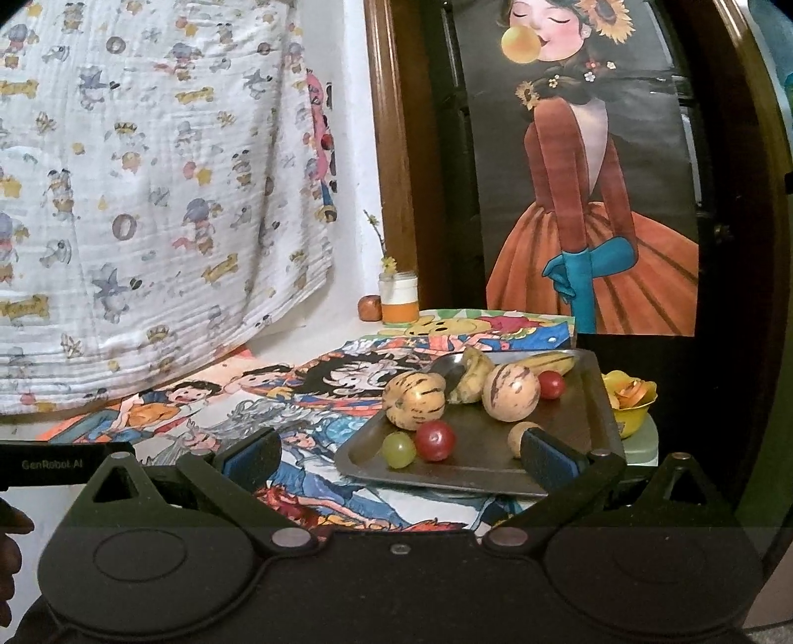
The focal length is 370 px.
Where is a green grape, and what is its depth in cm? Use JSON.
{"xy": [397, 450], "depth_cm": 25.4}
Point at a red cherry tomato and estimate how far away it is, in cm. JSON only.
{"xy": [436, 439], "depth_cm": 25.3}
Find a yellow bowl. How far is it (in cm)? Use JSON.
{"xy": [629, 419], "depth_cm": 63.6}
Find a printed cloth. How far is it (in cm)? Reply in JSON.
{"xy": [166, 206], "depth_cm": 40.7}
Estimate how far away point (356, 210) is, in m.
0.849
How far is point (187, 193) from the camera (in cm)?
43.3
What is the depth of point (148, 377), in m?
0.408
